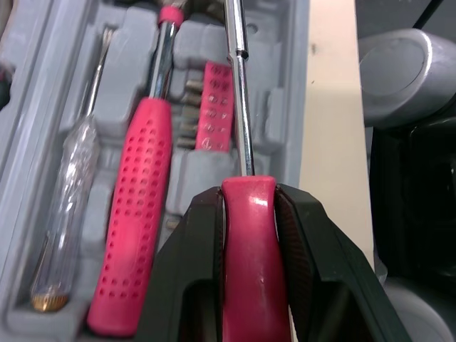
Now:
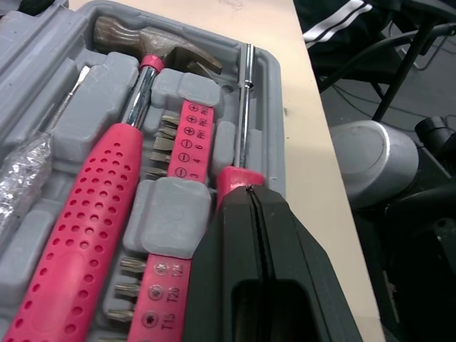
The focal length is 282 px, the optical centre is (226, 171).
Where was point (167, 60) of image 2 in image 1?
[186, 8]
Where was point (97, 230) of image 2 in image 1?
[145, 202]
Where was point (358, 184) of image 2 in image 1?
[386, 107]
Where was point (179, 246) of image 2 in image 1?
hidden
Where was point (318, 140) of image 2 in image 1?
[343, 82]
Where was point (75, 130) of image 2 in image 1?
[112, 111]
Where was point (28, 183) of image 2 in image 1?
[86, 166]
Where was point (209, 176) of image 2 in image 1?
[233, 141]
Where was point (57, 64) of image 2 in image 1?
[80, 37]
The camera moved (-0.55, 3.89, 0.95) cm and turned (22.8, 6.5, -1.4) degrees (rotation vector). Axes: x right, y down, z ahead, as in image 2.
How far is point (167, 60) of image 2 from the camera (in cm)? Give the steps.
Match in image 1: (186, 8)
Lens distortion: small
Without the rotation = (186, 8) rotated by (-22.8, -6.5, 1.4) degrees = (162, 132)
Parallax in y = 132 - 60 = 72 px
Pixels from centre = 132 - 171 = -39 px
Depth = (focal length × move down - pixels from centre × move ahead) / parallax = (282 × 3.89 - (-39) × 0.95) / 72 = (1096.98 - (-37.05)) / 72 = 1134.03 / 72 = 15.8 cm
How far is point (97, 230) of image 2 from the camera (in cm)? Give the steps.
Match in image 1: (145, 202)
Lens distortion: small
Without the rotation = (145, 202) rotated by (-22.8, -6.5, 1.4) degrees = (92, 329)
Parallax in y = 329 - 230 = 99 px
Pixels from centre = 329 - 171 = 158 px
Depth = (focal length × move down - pixels from centre × move ahead) / parallax = (282 × 3.89 - 158 × 0.95) / 99 = (1096.98 - 150.1) / 99 = 946.88 / 99 = 9.6 cm
